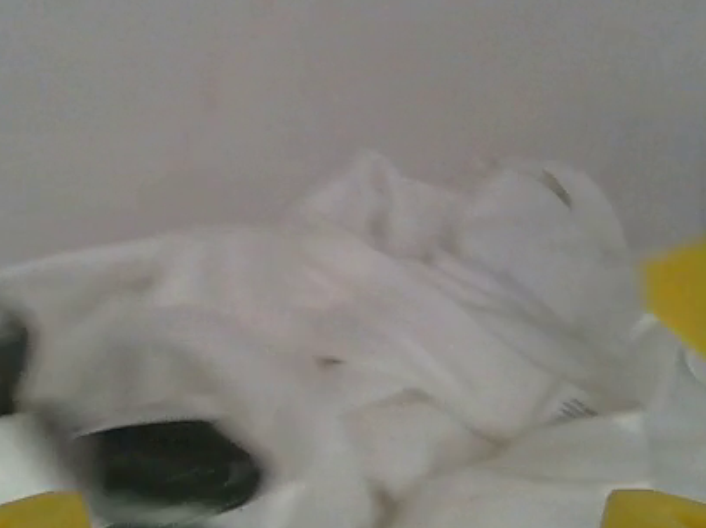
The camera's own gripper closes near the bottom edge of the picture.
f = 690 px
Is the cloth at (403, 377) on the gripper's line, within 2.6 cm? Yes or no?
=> No.
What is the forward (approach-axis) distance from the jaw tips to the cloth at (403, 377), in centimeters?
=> Approx. 12.0 cm.
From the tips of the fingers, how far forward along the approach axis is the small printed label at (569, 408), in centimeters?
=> Roughly 13.1 cm ahead of the tips.
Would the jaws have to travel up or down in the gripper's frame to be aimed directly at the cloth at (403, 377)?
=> You'd move down.
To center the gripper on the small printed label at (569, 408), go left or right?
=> Going by the photo, right.
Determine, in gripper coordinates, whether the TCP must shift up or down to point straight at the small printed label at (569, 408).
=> The gripper should go down.
